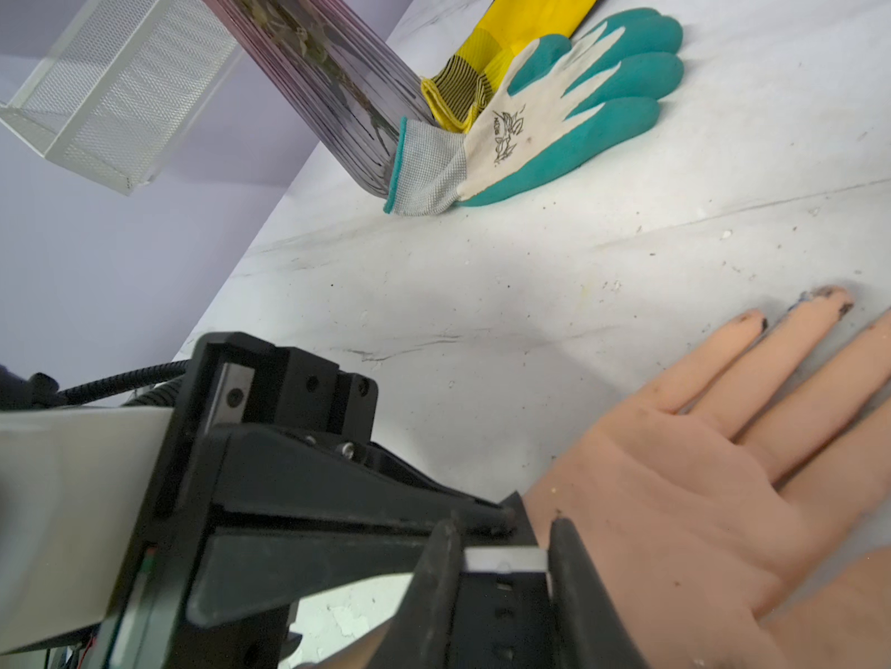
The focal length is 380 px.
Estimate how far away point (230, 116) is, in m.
0.51
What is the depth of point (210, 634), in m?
0.10
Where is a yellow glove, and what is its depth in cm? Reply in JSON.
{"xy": [458, 93], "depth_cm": 31.3}
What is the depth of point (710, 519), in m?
0.13
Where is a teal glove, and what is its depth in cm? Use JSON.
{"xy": [577, 101], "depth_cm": 23.5}
